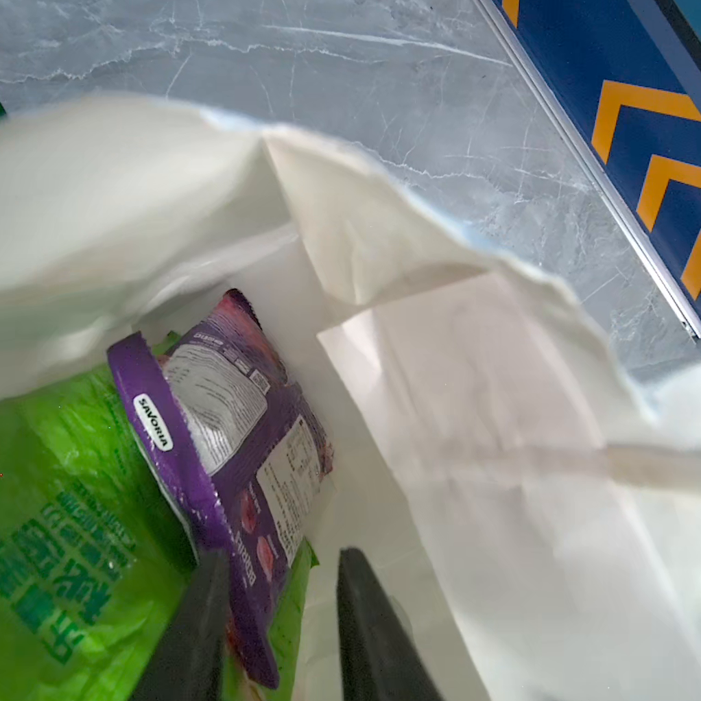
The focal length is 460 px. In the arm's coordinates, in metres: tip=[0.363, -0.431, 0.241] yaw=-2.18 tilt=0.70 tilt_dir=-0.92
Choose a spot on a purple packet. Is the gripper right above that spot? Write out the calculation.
Purple packet: at (220, 468)
Spot straight below the gripper: (245, 533)
Gap right in the picture ≈ -0.007 m
Gap up in the picture ≈ 0.017 m
Picture right, in the arm's axes = (cos(yaw), sin(yaw)) = (cos(-2.18), sin(-2.18)) = (-0.572, -0.820)
Picture up, in the arm's axes = (-sin(yaw), cos(yaw)) = (0.820, -0.572)
Move = gap right × picture right + gap up × picture up = -0.007 × (-0.572, -0.820) + 0.017 × (0.820, -0.572) = (0.018, -0.004) m
Goal = tip + move = (0.363, -0.431) + (0.018, -0.004) = (0.381, -0.435) m
Length of the move = √(0.018² + (-0.004)²) = 0.018 m
Lined up (within 0.02 m)? 0.018 < 0.02, so yes
